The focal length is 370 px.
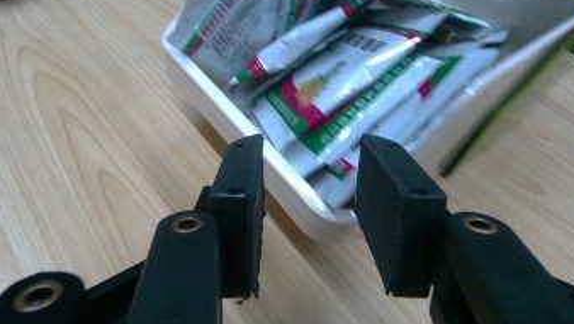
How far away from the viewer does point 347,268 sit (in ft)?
0.597

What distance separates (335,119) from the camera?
0.146 meters

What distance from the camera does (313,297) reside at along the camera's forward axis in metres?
0.169

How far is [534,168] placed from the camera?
264mm

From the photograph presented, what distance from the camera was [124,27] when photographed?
0.263 meters

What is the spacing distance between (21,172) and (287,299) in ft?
0.463

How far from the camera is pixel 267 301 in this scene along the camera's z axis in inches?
6.42

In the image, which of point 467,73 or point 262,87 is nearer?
point 467,73

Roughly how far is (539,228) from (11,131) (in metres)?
0.305

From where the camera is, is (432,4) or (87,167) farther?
(87,167)

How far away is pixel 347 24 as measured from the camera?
0.558 feet

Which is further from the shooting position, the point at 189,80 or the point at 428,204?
the point at 189,80

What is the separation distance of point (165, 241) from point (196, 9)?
132mm

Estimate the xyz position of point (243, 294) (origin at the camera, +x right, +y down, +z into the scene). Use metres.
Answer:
(-0.009, 0.028, 0.078)

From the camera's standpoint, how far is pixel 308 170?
0.457 feet

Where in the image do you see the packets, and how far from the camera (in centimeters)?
(340, 75), 15.1 centimeters

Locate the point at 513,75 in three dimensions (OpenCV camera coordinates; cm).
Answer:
(10.0, -3.8, 16.5)
